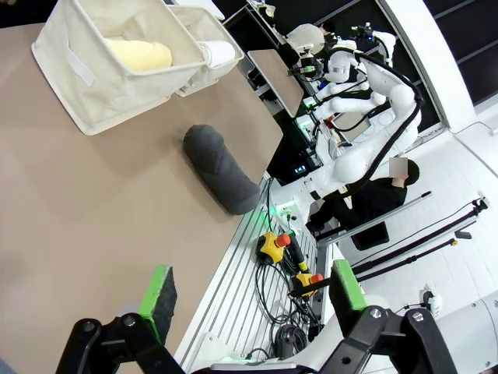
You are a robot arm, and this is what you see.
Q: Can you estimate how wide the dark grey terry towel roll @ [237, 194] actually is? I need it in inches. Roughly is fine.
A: Around 3 inches across.
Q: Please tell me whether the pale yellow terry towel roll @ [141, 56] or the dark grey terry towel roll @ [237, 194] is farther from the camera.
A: The farther one is the dark grey terry towel roll.
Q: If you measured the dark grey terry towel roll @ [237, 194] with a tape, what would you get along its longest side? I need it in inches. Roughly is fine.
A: Probably 8 inches.
